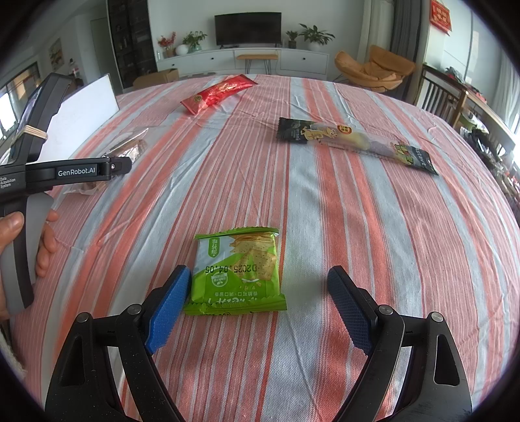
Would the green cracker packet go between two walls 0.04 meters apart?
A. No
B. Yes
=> A. No
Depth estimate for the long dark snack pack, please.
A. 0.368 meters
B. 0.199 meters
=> B. 0.199 meters
